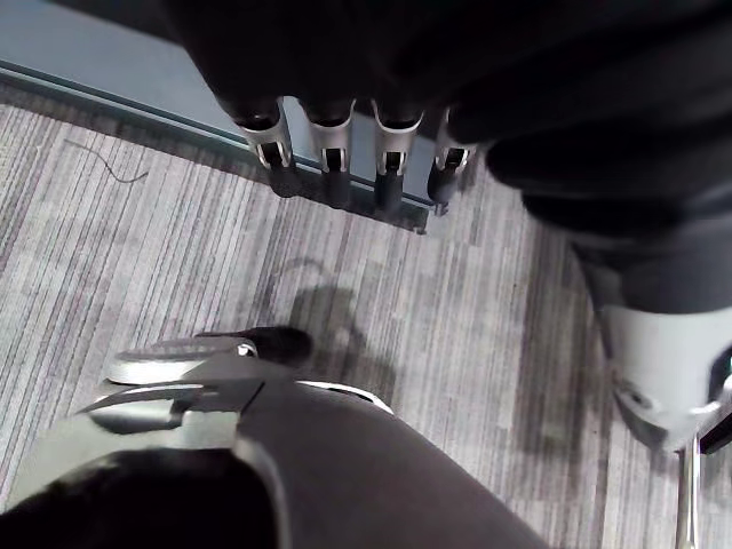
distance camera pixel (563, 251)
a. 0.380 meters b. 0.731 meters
b
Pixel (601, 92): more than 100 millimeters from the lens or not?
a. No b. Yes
a
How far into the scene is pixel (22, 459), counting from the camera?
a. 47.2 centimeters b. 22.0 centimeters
a
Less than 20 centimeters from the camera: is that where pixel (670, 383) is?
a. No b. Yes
b
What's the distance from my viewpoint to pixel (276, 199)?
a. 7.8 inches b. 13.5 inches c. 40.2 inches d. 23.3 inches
d
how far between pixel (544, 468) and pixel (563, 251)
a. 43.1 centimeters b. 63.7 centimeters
a
